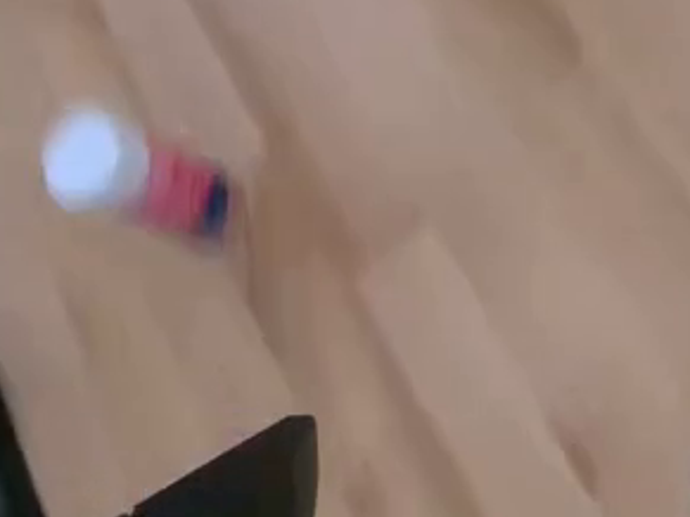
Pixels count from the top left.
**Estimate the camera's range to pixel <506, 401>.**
30.3 centimeters

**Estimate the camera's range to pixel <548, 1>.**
32.9 centimeters

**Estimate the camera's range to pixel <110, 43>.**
43.8 centimeters

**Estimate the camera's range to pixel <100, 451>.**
39.1 centimeters

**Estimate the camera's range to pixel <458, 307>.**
32.0 centimeters

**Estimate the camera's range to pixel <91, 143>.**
32.1 centimeters

